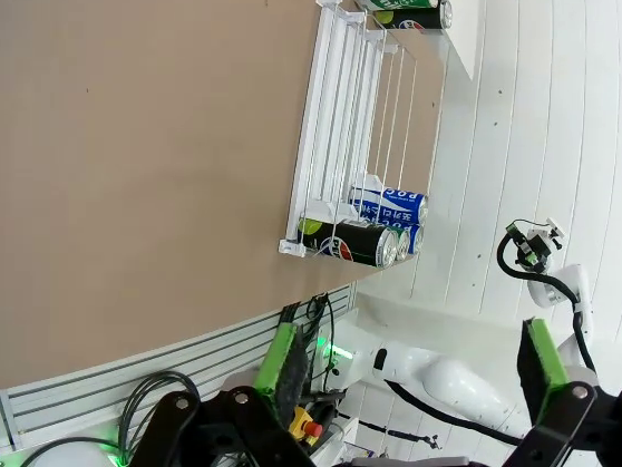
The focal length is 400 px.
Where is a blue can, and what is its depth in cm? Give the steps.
Location: (404, 207)
Edge pixels: (348, 200), (426, 212)
Size in the image = sqrt((426 - 348)^2 + (212 - 200)^2) = 79 px
Physical size ≈ 13.8 cm
Distance from the camera = focal length * physical size / size in the image = 400 * 13.8 / 79 = 69.9 cm
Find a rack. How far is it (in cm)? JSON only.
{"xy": [355, 49], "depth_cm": 63.8}
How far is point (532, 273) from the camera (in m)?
0.97
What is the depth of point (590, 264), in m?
1.76
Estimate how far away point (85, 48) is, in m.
0.25
